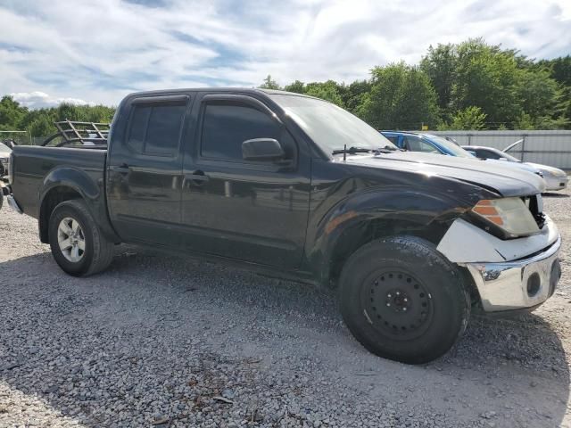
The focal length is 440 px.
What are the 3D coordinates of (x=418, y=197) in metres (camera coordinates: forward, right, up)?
(2.79, 0.84, 0.10)

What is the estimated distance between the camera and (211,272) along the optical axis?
16.1ft

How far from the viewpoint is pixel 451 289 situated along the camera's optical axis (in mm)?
2684

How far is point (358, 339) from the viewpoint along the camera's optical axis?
10.0 ft

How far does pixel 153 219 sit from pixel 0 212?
21.3ft

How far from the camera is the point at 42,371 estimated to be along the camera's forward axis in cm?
281

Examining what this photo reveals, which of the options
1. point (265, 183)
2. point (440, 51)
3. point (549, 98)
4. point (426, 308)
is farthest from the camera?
point (440, 51)

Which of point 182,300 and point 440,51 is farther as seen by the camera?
point 440,51

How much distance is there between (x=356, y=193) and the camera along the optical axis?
3.03 m

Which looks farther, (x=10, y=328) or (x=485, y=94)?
(x=485, y=94)

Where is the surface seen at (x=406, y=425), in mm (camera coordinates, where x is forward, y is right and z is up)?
(2297, 628, -1101)

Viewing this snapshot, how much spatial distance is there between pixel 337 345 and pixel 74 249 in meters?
3.08

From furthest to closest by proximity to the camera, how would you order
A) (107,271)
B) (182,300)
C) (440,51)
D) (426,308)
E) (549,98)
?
(440,51) > (549,98) > (107,271) > (182,300) > (426,308)

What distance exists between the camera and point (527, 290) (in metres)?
2.70

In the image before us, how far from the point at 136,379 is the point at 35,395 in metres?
0.56

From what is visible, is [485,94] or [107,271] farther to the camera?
[485,94]

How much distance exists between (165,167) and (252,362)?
190 centimetres

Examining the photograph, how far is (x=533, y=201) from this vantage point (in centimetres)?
312

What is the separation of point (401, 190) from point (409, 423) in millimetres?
1373

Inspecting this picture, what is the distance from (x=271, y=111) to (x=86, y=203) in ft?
7.61

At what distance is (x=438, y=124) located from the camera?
40.7 meters

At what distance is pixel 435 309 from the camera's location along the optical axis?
8.96 feet

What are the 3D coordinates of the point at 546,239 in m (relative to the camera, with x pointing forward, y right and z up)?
(2.97, 1.76, -0.17)
